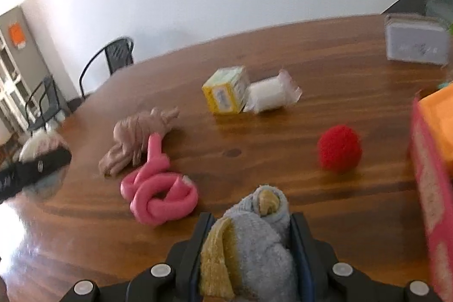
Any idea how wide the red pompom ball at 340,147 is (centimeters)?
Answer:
3.8 centimeters.
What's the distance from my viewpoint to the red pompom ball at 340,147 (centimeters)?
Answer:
20.7 centimeters.
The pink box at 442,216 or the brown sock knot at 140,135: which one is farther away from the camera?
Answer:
The brown sock knot.
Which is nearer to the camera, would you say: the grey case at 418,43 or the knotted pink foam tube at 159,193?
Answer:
The knotted pink foam tube.
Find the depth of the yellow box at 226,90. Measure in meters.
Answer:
0.329 meters.
